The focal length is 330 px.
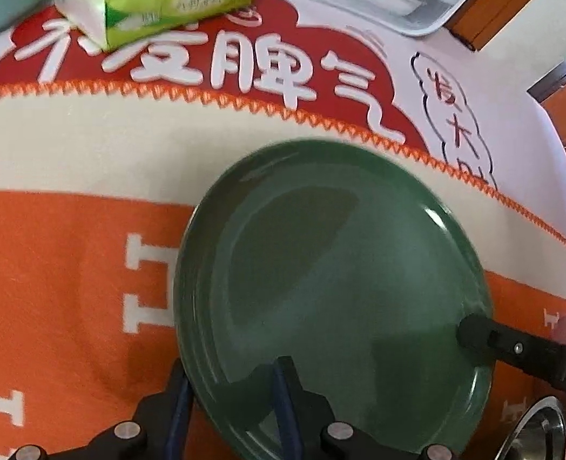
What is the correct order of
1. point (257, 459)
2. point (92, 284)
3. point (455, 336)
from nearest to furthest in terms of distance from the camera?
1. point (257, 459)
2. point (92, 284)
3. point (455, 336)

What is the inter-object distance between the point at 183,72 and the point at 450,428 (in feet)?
0.830

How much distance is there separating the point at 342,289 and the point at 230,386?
7.0 centimetres

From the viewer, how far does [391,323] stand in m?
0.161

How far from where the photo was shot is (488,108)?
12.90 inches

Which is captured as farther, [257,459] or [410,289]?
[410,289]

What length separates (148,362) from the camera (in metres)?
0.122

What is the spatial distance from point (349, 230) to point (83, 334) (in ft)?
0.436

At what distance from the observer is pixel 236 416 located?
0.107 meters

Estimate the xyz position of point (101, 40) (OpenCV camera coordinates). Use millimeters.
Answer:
(-108, -130, 167)

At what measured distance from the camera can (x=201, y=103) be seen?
179 mm

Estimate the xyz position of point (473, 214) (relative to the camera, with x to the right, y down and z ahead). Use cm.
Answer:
(15.1, -1.8, 23.2)

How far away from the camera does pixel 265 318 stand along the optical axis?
133 millimetres

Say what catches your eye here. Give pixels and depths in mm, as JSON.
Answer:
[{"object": "dark green plate", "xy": [332, 291], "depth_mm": 151}]

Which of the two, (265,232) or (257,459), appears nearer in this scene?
(257,459)

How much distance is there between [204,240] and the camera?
126mm

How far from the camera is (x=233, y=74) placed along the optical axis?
19.9 centimetres

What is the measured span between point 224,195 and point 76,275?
0.241 ft
